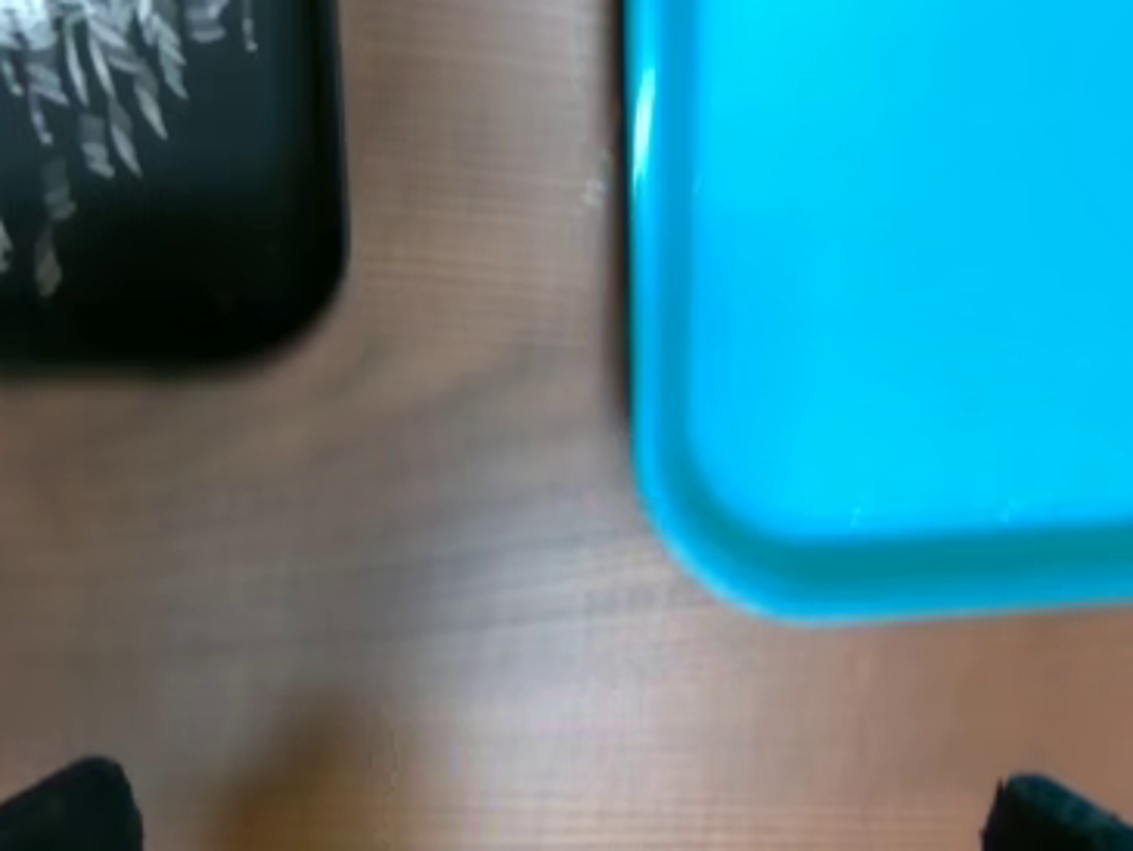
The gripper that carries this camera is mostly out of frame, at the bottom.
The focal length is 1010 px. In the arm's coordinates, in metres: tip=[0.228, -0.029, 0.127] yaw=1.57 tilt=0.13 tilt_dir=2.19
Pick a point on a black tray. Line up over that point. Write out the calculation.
Black tray: pixel (206, 246)
Where the gripper would land: (497, 375)
Error right in the picture: about -0.059 m
Error up in the picture: about 0.030 m
Picture right, in the arm's axes = (cos(yaw), sin(yaw)) = (cos(1.57), sin(1.57)) = (0.001, 1.000)
Picture up, in the arm's axes = (-sin(yaw), cos(yaw)) = (-1.000, 0.001)
Move = error right * picture right + error up * picture up = -0.059 * (0.001, 1.000) + 0.030 * (-1.000, 0.001) = (-0.030, -0.059) m
Target = tip + move = (0.228, -0.029) + (-0.030, -0.059) = (0.198, -0.088) m
Distance to move = sqrt((-0.030)^2 + (-0.059)^2) = 0.066 m
Already lined up (within 0.02 m)? 0.066 >= 0.02, so no
